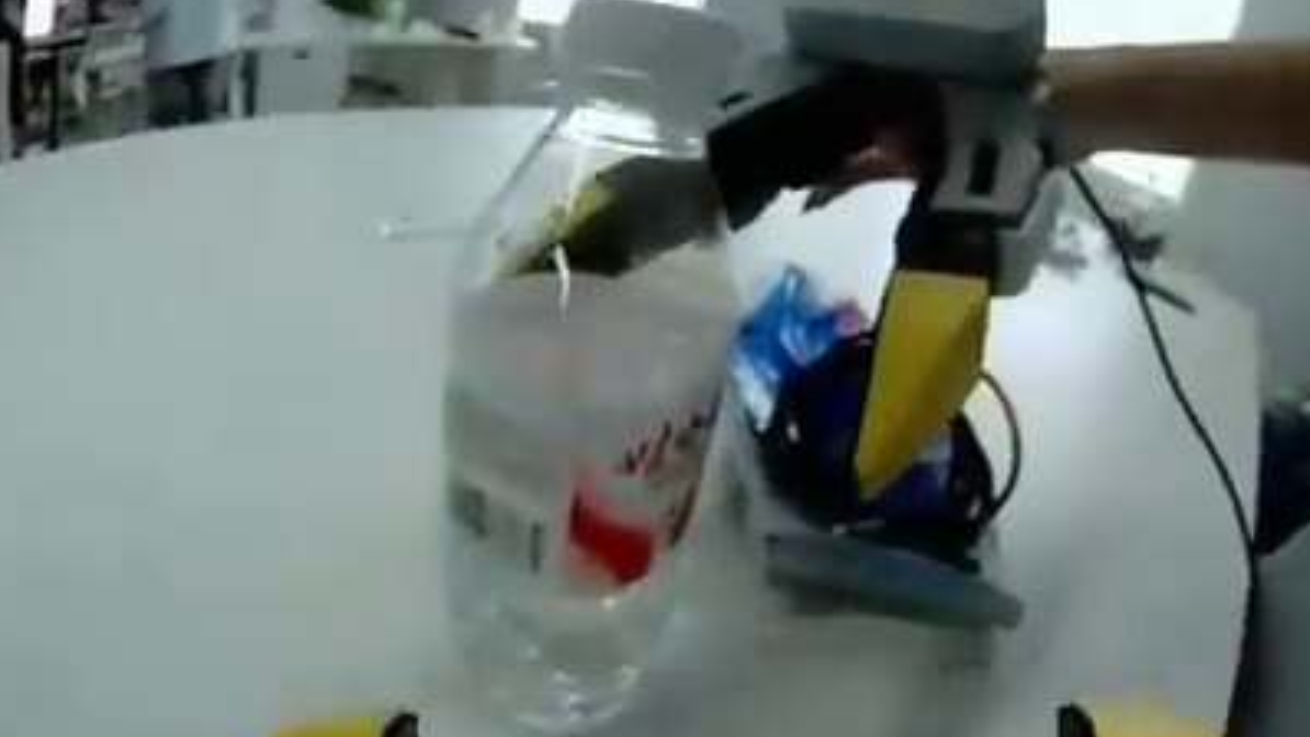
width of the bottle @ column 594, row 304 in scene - 5.2 cm
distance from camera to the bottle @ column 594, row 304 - 11.5 cm
